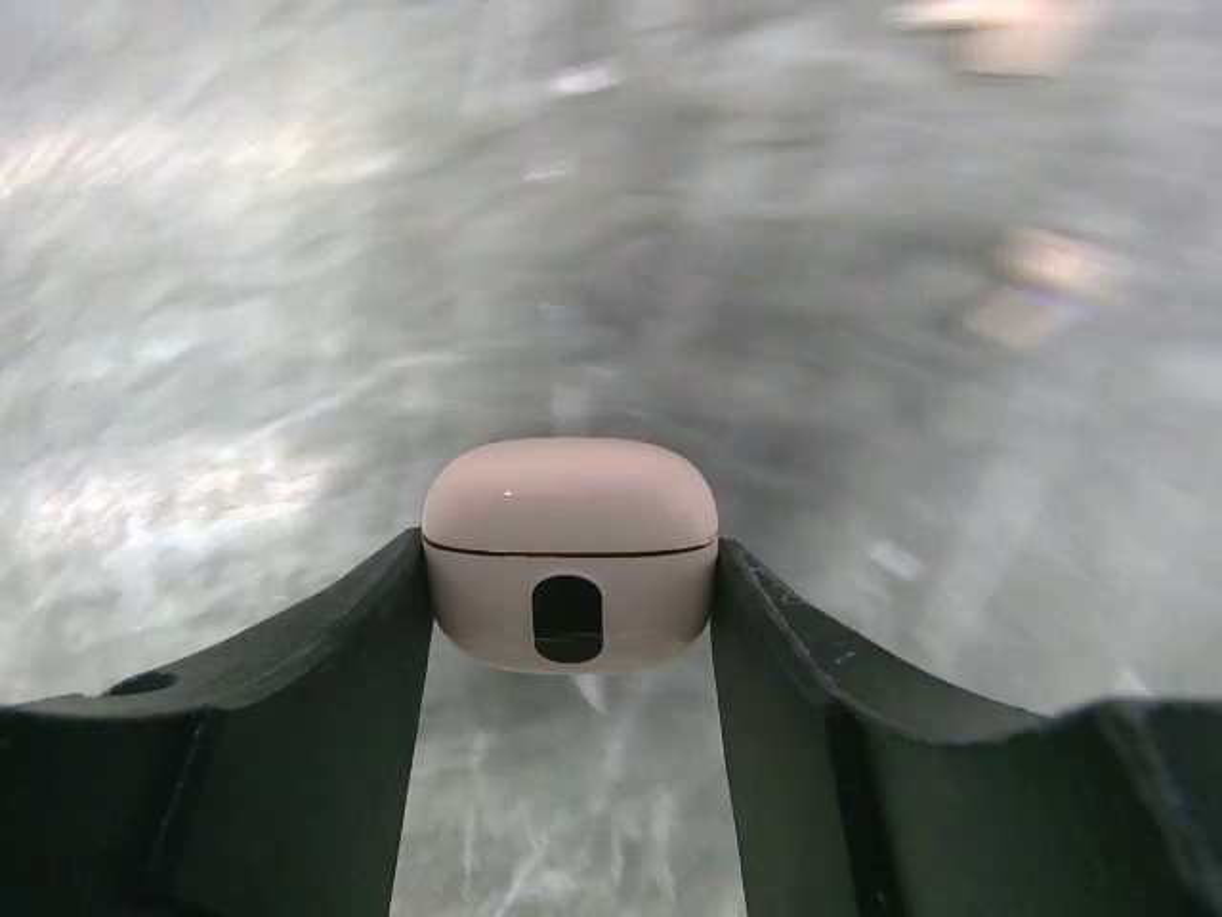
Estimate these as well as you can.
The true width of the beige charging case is 2.0 inches.
